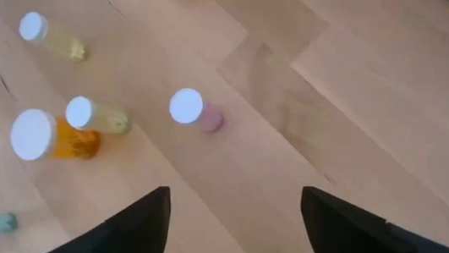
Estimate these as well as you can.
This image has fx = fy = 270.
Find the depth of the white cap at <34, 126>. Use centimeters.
23.1 cm
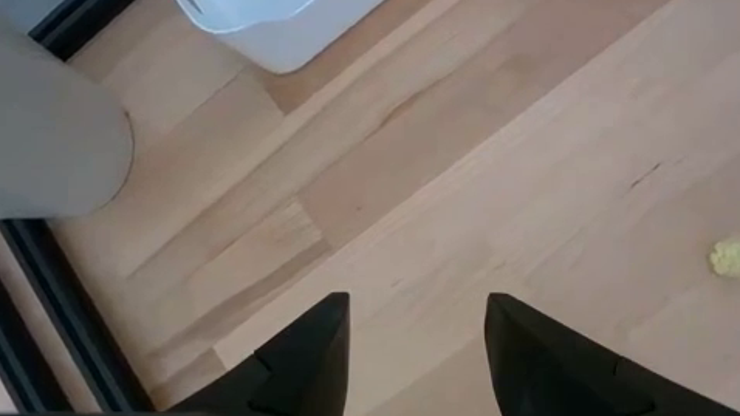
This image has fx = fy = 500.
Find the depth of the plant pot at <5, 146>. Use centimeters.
24.9 cm
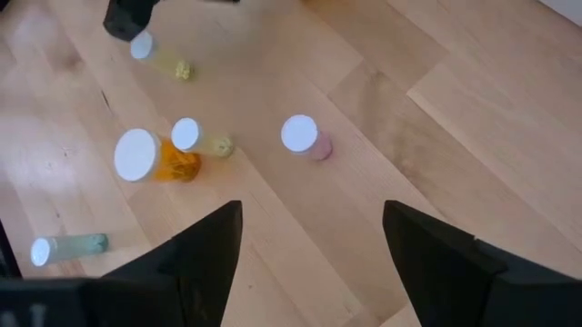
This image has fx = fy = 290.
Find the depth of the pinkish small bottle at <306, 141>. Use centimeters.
20.2 cm
